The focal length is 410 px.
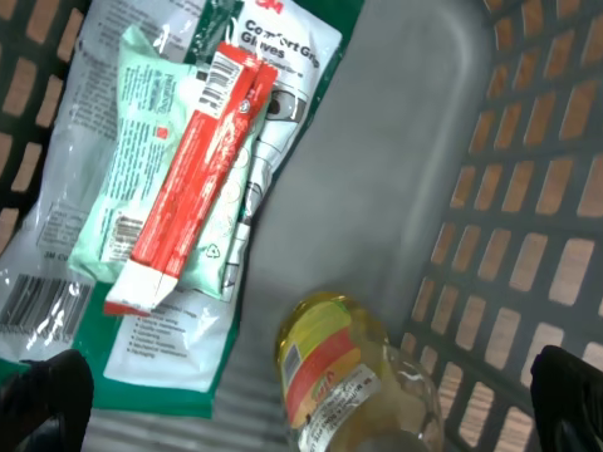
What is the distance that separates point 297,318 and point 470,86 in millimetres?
184

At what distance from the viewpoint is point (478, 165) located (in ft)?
0.779

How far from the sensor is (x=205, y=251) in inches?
8.91

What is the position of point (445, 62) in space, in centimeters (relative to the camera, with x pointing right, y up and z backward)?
(9.5, 10.8, -26.3)

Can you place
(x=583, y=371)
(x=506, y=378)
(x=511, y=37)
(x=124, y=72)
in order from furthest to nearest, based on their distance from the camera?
(x=511, y=37) → (x=124, y=72) → (x=506, y=378) → (x=583, y=371)

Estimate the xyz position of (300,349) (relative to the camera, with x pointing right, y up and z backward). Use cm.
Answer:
(0.0, -5.7, -18.9)

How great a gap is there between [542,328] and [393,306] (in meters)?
0.111

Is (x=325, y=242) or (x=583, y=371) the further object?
(x=325, y=242)

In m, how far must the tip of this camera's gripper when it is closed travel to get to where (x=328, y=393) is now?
0.070

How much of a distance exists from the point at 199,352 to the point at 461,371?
14.7 cm

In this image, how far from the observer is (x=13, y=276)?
212 millimetres

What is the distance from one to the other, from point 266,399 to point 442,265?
13.9cm

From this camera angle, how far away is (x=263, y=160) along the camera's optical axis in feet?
0.771

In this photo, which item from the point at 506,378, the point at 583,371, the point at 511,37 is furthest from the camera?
the point at 511,37

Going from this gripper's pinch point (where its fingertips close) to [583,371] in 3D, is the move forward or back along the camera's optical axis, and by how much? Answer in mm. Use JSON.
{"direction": "back", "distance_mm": 21}

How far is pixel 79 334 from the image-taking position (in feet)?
0.726

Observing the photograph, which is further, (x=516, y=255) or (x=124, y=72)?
(x=124, y=72)

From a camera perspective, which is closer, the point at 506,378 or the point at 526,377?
the point at 526,377

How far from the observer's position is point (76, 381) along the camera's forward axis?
86 millimetres

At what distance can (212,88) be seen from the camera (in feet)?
0.690

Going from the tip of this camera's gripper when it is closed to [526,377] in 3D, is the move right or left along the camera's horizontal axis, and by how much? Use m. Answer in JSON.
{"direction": "right", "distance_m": 0.045}

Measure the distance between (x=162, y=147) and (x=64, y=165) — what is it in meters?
0.051

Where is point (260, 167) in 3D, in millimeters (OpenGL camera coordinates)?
(-23, 33, -235)

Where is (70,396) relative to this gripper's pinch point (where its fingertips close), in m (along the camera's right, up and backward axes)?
(-0.050, 0.000, 0.012)

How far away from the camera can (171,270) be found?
21.1 cm

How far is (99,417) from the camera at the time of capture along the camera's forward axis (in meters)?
0.243

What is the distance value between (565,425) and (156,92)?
0.211m
